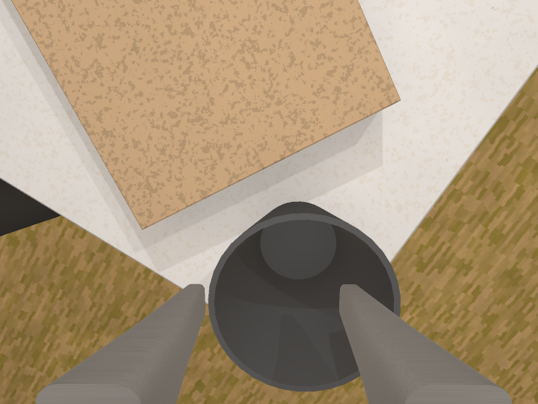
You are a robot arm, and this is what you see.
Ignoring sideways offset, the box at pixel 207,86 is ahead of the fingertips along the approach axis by 7.0 cm.
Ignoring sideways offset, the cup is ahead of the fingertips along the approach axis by 7.8 cm.
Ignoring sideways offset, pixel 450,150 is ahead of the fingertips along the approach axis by 10.3 cm.
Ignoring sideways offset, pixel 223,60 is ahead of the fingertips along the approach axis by 7.0 cm.
